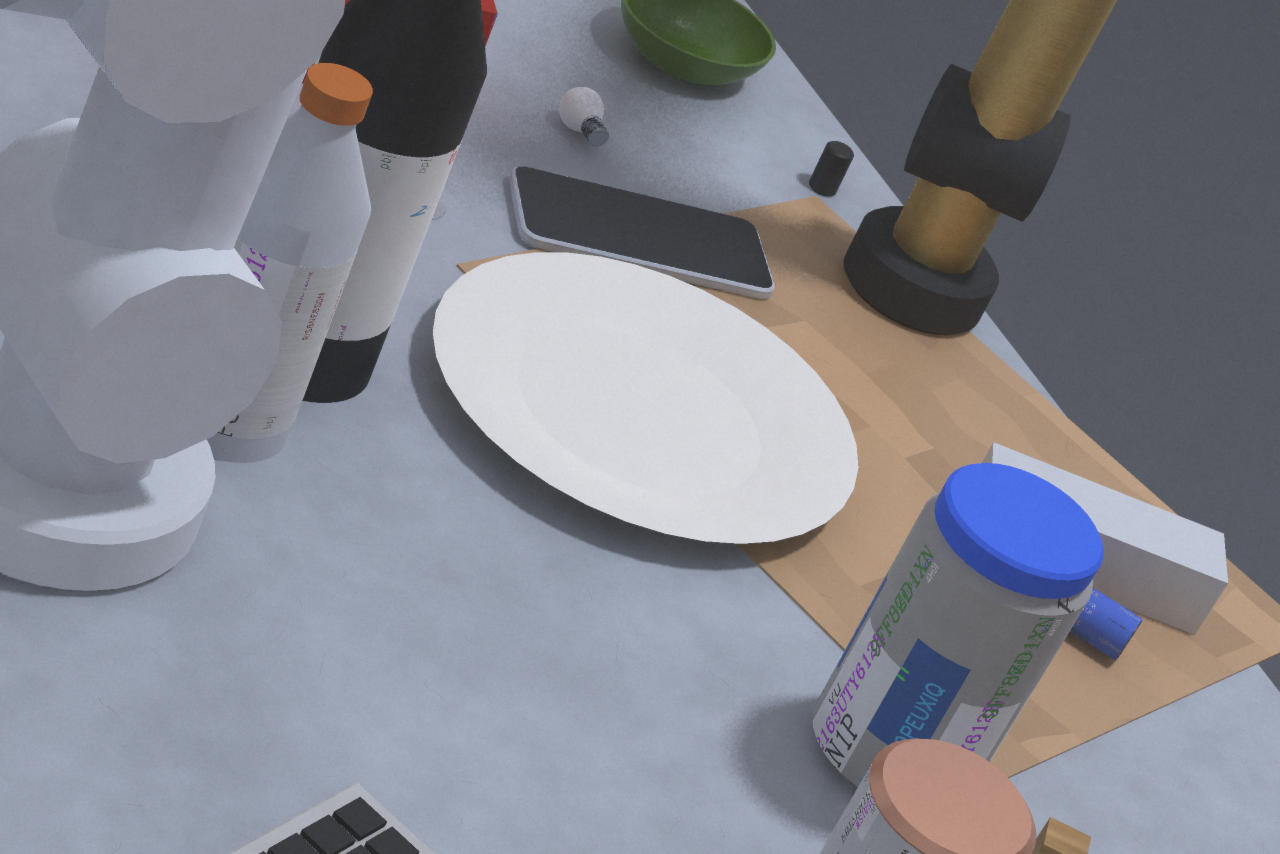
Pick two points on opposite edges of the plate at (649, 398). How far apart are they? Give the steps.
Real span ≈ 23.8 cm
Endpoints: (437, 308), (853, 486)
Span in the image = √((853 − 437)² + (486 − 308)²) = 452 px
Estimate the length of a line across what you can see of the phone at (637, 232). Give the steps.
Real span ≈ 15.8 cm
Endpoints: (513, 203), (767, 263)
Span in the image = √((767 − 513)² + (263 − 203)²) = 261 px
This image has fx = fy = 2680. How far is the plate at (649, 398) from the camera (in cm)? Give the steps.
Distance = focal length × real span / span in the image = 2680 × 23.8 / 452 = 141.1 cm
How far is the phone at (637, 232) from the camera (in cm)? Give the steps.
Distance = focal length × real span / span in the image = 2680 × 15.8 / 261 = 162.2 cm
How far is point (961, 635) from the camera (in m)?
1.181
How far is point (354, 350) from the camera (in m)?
1.319
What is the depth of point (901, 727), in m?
1.214
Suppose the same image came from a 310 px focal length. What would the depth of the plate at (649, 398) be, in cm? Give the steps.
Distance = focal length × real span / span in the image = 310 × 23.8 / 452 = 16.3 cm
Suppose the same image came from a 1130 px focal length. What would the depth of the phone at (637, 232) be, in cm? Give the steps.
Distance = focal length × real span / span in the image = 1130 × 15.8 / 261 = 68.4 cm
